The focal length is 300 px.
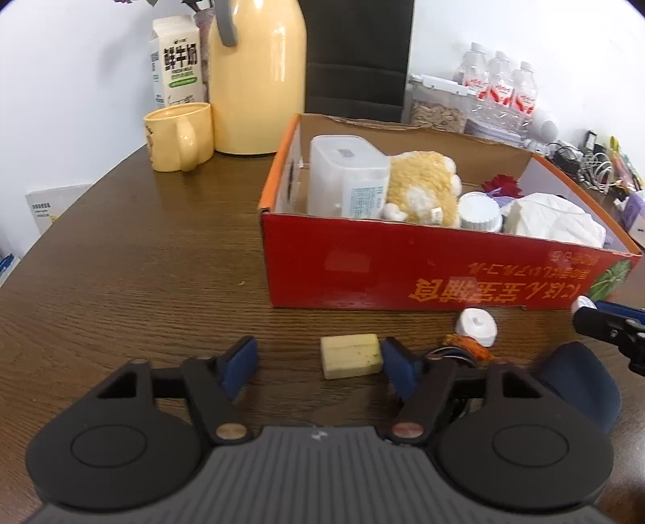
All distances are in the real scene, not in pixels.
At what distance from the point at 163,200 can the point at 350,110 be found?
0.348 m

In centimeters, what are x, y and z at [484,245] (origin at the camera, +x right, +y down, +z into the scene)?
(9.2, -1.3, 15.0)

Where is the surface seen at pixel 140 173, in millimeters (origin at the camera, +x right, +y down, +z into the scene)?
(-253, -135, 355)

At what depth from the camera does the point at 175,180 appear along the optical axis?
33.4 cm

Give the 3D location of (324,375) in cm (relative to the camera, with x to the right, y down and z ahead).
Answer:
(0.2, 5.7, 15.4)

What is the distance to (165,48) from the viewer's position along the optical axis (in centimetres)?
33.0

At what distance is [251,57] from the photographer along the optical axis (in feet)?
0.981

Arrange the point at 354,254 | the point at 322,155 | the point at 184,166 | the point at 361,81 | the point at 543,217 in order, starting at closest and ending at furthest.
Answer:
the point at 354,254 < the point at 322,155 < the point at 543,217 < the point at 184,166 < the point at 361,81

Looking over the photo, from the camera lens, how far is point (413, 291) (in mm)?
177

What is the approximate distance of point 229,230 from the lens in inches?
10.07

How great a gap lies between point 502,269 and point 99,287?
293 millimetres

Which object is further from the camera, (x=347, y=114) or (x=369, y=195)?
(x=347, y=114)

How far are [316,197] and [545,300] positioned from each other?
0.192m

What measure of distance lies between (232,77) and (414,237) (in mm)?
326

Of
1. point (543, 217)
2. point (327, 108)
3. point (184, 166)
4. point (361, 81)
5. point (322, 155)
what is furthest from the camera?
point (327, 108)

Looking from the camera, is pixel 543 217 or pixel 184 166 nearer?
pixel 543 217

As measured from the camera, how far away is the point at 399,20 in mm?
350

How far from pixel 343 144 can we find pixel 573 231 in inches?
8.16

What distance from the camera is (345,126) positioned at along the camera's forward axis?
1.046ft

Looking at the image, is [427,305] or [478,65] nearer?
[427,305]

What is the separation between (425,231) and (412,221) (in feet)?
0.155

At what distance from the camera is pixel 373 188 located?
0.175 meters

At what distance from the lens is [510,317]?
19.3cm
